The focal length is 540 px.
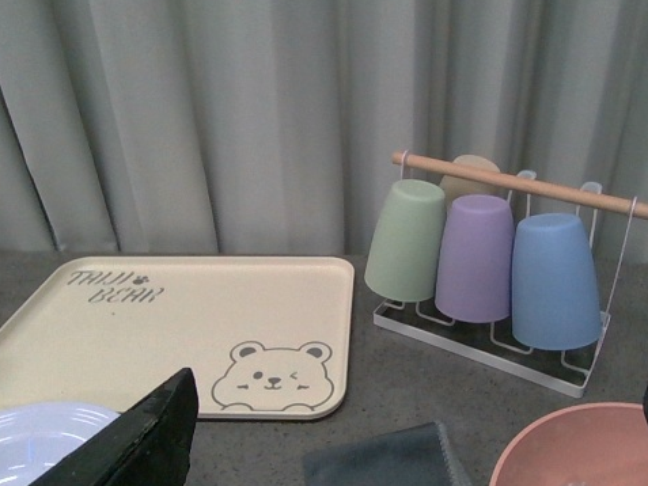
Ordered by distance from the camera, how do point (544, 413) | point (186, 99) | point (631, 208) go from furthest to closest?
point (186, 99)
point (544, 413)
point (631, 208)

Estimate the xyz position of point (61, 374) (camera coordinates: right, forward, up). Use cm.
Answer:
(-26.5, 56.4, -13.4)

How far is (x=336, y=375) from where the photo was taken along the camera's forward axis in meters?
0.532

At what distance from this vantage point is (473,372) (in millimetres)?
528

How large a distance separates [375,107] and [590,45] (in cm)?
25.4

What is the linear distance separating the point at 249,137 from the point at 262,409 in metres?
0.331

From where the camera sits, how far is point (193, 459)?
457mm

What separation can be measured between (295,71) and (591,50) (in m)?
0.337

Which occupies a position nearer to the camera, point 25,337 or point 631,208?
point 631,208

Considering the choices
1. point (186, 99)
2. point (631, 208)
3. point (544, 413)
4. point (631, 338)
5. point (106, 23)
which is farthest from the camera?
point (186, 99)

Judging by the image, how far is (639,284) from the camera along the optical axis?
653 mm

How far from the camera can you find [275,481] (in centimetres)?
43.1

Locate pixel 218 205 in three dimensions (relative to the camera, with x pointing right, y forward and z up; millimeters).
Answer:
(-140, 741, 50)

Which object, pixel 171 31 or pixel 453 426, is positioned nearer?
pixel 453 426

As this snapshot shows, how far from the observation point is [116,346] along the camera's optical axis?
1.955ft

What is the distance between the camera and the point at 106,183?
2.466 feet

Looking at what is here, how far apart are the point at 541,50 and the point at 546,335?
1.204ft

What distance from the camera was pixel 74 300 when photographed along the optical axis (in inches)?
26.79

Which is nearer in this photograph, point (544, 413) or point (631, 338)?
point (544, 413)

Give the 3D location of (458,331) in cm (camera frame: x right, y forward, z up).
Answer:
(14.5, 56.9, -9.6)

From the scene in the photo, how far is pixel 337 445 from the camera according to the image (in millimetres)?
456

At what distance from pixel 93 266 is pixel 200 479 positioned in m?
0.408

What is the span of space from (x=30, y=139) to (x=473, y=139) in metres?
0.547
